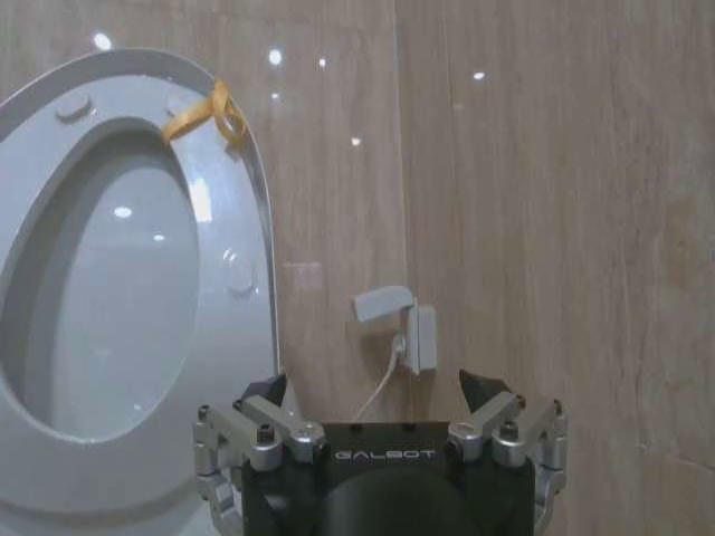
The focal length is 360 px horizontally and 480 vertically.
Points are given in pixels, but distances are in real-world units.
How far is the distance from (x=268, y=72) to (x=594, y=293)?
0.748 meters

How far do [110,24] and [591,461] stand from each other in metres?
1.008

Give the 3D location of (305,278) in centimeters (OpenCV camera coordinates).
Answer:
(-12.9, 0.8, 82.0)

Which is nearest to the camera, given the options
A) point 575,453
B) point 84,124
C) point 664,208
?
point 664,208

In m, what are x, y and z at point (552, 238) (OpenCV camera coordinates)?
(0.207, -0.029, 0.395)

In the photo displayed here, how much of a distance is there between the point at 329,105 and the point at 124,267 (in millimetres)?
534

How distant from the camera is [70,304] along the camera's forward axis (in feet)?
1.494

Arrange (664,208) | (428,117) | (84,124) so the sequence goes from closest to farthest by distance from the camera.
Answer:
(664,208)
(84,124)
(428,117)

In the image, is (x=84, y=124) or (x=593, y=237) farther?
(x=84, y=124)

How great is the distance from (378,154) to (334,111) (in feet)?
0.421

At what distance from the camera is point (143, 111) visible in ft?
1.623

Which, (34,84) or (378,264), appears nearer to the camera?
(34,84)

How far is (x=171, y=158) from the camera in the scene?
513 mm

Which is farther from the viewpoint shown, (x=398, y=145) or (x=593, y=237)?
(x=398, y=145)

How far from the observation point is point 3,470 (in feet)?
1.182

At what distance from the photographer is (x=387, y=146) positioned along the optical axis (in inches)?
34.28

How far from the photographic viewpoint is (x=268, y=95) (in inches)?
32.50

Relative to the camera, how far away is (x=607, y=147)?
32.5 centimetres

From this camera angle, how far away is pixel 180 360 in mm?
458

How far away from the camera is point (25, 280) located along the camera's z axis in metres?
0.434

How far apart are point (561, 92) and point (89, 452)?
569 mm

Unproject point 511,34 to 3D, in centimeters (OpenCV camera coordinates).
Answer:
(19.1, -23.2, 46.6)

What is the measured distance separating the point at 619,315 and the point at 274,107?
0.735 meters
